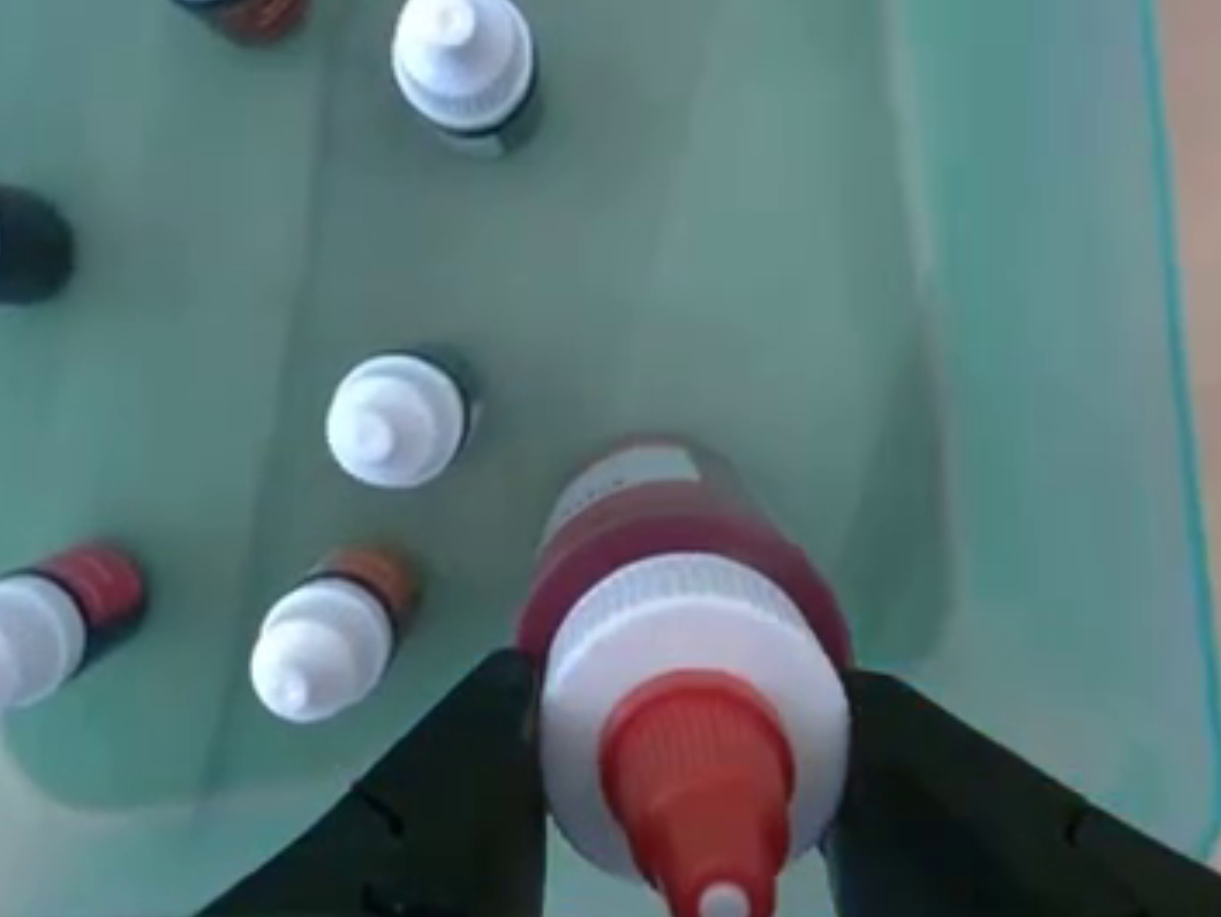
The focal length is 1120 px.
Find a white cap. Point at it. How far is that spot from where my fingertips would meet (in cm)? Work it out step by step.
Where the fingertips would meet: pixel (698, 708), depth ≈ 11.0 cm
White cap: pixel (465, 57), depth ≈ 12.9 cm
Forward = object depth − fingertip depth = 12.9 − 11.0 = 1.9 cm
Right of the fingertips ≈ -2.5 cm
Down from the fingertips ≈ -7.1 cm
Distance = √(forward² + right² + down²) = √(1.9² + (-2.5)² + (-7.1)²) = 7.8 cm
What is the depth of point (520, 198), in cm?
17.1
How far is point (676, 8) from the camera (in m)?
0.166
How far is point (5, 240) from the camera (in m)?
0.155
